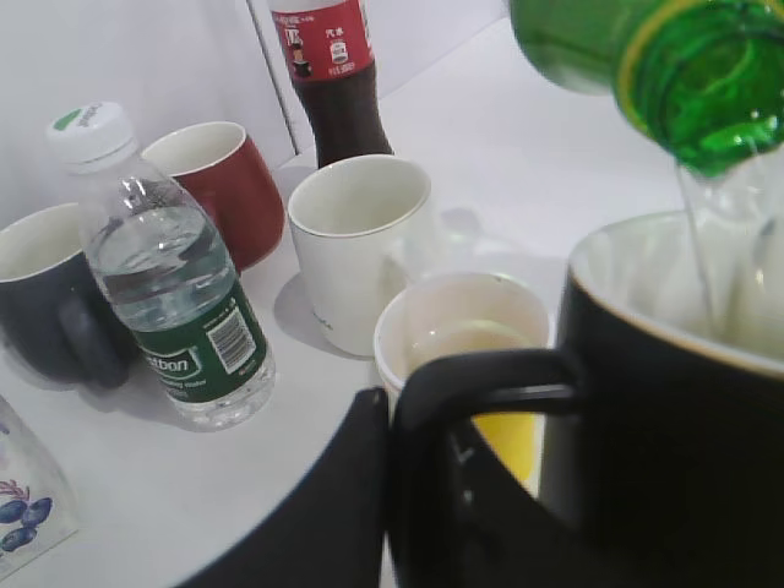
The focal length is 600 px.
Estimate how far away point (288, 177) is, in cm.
56.1
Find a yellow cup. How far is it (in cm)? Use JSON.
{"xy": [472, 331], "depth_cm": 28.4}
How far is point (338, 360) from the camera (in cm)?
35.9
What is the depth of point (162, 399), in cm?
35.8
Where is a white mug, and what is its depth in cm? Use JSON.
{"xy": [355, 245], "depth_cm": 31.0}
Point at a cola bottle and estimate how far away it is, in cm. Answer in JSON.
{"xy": [337, 74], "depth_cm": 41.0}
